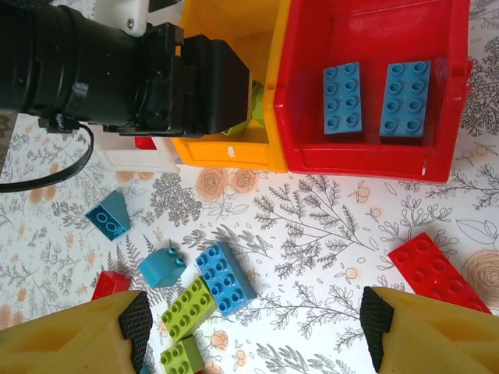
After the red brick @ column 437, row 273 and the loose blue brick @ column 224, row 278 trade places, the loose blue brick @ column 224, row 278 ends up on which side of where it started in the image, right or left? right
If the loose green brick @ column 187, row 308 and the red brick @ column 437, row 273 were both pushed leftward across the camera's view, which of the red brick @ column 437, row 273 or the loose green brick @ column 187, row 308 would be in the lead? the loose green brick
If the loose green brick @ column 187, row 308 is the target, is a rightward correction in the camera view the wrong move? yes
